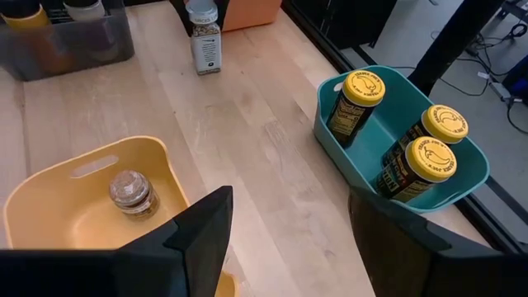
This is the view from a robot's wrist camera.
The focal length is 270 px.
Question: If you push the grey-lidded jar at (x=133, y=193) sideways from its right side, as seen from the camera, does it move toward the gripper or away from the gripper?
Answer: away from the gripper

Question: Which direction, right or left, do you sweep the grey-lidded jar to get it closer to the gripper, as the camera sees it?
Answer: right

